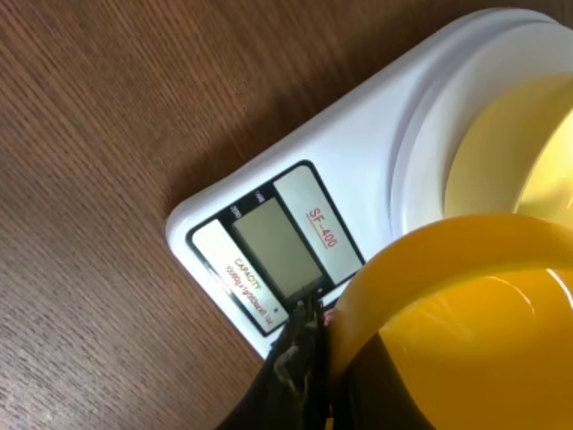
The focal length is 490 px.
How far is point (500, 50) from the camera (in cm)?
20.9
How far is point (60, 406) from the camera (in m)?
0.194
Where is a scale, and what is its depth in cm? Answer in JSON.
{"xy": [274, 235], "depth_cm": 19.8}
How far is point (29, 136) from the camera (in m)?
0.158
